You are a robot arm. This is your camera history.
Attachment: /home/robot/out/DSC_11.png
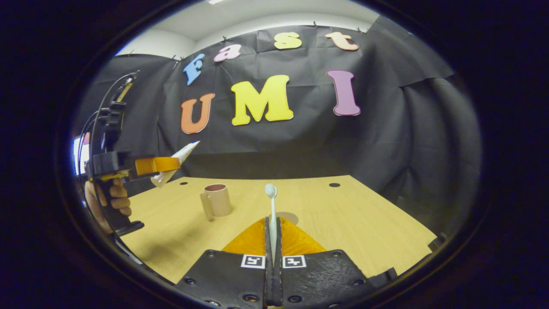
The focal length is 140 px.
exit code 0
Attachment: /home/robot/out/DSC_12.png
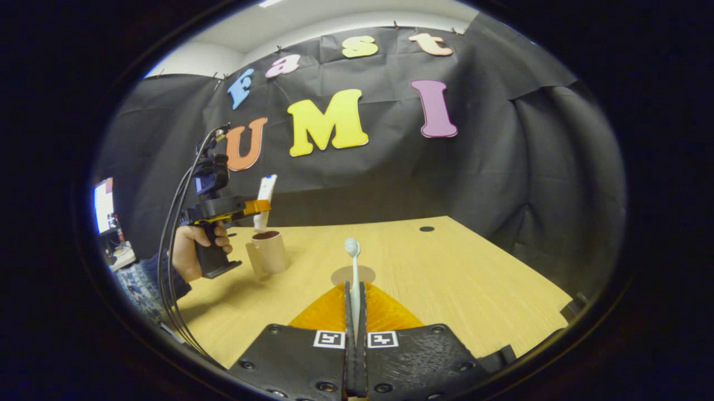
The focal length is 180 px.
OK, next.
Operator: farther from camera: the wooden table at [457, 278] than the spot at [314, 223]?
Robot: No
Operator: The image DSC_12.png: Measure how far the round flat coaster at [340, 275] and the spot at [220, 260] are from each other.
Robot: Roughly 244 mm.
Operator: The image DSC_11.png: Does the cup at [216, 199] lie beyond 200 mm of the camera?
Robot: Yes
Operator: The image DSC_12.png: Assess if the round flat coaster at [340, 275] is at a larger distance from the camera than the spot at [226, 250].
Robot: Yes
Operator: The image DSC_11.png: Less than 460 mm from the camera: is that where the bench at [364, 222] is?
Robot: Yes
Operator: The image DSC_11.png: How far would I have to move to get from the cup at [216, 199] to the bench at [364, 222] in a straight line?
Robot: Around 424 mm, point to point.
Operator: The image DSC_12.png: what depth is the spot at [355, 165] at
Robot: I'd estimate 702 mm.
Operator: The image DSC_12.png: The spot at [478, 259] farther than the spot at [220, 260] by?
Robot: My estimate is 116 mm.
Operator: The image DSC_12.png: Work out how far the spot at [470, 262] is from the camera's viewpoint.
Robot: 321 mm, roughly.
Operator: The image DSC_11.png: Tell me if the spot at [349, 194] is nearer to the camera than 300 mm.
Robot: No
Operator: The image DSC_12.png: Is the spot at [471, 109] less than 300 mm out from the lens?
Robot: No
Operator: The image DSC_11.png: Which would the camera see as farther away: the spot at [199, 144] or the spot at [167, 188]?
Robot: I'd go with the spot at [199, 144].
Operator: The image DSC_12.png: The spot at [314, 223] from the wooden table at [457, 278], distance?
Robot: approx 645 mm
